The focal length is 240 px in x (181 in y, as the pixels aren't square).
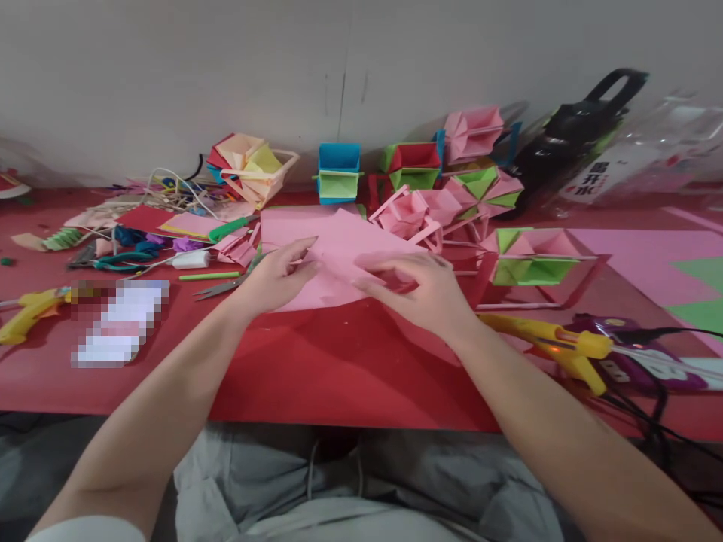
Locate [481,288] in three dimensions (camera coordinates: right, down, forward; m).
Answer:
(0.151, 0.031, 0.361)

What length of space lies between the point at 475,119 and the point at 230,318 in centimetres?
53.7

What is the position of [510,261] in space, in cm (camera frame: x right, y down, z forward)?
(19.2, -1.8, 37.6)

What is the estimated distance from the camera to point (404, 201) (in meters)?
0.429

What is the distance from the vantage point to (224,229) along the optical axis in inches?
15.99

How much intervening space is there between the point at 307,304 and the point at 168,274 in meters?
0.266

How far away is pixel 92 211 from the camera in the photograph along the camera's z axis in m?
0.419

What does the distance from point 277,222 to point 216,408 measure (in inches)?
16.43

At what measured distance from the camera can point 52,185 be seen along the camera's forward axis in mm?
424

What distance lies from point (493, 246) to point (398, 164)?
25.3 cm

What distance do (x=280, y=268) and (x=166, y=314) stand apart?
22.5 cm

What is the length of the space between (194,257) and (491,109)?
57.6 cm

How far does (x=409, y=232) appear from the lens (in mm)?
446

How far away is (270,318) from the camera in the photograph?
328mm

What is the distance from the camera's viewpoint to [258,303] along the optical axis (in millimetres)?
233

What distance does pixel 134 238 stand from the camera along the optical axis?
0.380 m

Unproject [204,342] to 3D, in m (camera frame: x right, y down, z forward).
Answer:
(-0.155, 0.094, 0.206)

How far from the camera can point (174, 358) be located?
0.643 feet
